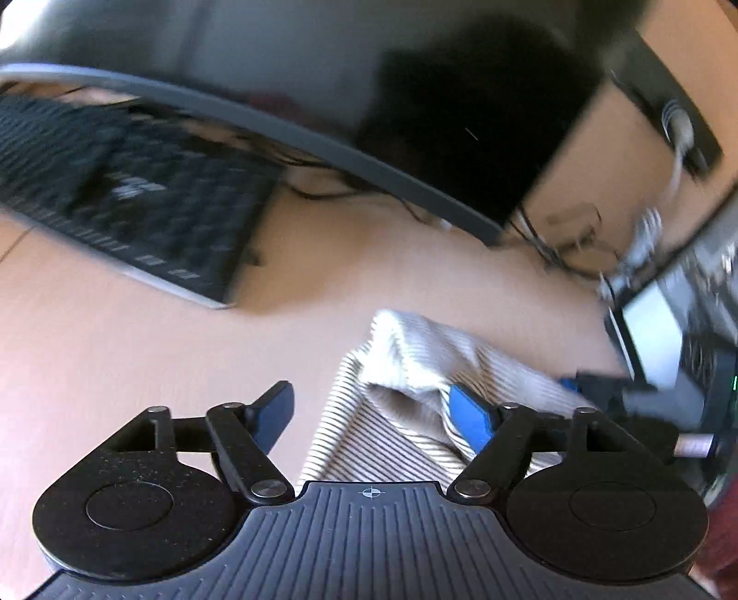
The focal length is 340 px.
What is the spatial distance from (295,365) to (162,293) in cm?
10.1

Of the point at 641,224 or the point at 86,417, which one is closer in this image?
the point at 86,417

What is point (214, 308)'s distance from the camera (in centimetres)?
21.4

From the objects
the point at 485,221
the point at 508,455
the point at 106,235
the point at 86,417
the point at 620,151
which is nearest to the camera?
the point at 508,455

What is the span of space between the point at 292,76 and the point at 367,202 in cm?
17.6

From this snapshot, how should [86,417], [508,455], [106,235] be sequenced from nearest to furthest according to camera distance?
1. [508,455]
2. [86,417]
3. [106,235]

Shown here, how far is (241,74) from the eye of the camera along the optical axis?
0.747 ft

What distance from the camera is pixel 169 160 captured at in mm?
234

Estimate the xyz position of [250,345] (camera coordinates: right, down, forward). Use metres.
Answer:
(-0.072, 0.024, 0.215)

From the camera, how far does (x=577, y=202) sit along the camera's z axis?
0.460 m

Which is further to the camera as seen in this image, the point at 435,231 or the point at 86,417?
the point at 435,231

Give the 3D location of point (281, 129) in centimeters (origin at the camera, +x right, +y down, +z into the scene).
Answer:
(-6.4, -14.2, 24.5)

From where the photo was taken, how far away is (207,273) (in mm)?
212

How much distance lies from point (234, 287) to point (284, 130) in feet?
0.429

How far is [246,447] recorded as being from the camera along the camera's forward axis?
0.252ft

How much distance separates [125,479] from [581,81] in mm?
332

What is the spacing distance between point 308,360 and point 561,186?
1.521 ft

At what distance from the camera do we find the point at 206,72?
22.7cm

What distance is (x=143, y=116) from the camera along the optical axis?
24.7cm

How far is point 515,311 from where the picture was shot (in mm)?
371

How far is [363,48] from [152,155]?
189mm

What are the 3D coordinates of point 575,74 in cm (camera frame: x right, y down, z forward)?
(16.4, -18.0, 18.2)

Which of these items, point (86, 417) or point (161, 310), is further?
point (161, 310)
